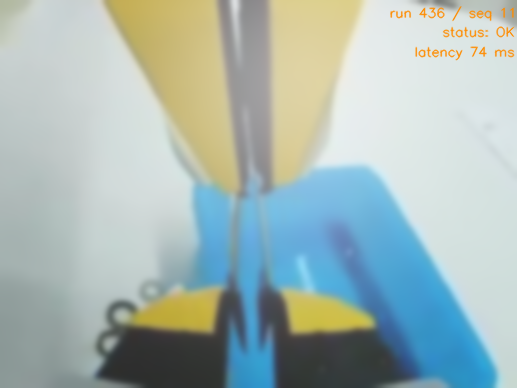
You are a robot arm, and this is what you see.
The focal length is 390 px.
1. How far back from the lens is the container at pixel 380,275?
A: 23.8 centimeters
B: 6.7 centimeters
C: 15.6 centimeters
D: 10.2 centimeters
A
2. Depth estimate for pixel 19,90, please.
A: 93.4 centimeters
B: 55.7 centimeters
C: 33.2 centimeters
C
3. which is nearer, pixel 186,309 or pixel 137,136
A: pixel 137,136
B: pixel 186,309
B
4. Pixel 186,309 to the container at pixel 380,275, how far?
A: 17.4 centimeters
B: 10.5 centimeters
A
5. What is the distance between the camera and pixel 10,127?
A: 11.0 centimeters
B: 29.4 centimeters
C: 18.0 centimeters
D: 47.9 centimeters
B
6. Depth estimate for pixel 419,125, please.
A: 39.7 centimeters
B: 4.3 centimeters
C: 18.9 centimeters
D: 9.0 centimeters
A
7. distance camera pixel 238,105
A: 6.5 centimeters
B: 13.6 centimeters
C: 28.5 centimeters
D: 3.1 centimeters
A
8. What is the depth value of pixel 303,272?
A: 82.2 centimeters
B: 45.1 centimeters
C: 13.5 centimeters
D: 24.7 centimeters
D
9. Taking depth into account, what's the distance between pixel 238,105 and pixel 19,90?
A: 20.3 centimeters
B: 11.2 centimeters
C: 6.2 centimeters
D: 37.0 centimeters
D
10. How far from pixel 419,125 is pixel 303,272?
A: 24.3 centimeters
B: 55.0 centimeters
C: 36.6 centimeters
A
